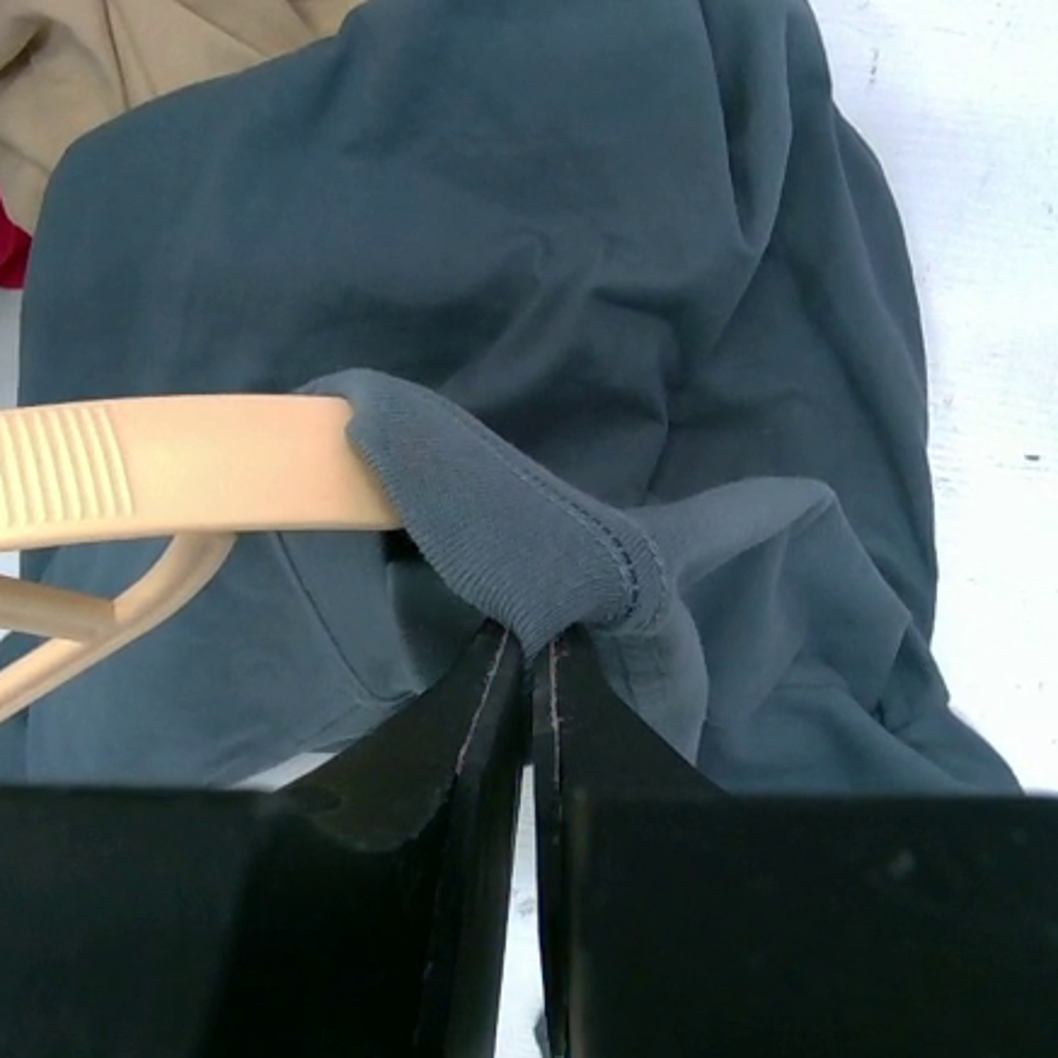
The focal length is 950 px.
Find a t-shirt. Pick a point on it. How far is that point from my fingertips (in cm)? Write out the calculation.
Where the fingertips would meet: pixel (534, 623), depth ≈ 14.9 cm
T-shirt: pixel (599, 216), depth ≈ 31.7 cm
Ahead = object depth - fingertip depth = 31.7 - 14.9 = 16.8 cm
Right of the fingertips ≈ 1.5 cm
Down from the fingertips ≈ -11.7 cm
Straight-line distance = sqrt(ahead^2 + right^2 + down^2) = sqrt(16.8^2 + 1.5^2 + (-11.7)^2) = 20.5 cm
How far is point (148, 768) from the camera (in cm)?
29.6
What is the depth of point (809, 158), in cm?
31.5
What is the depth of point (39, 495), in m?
0.108
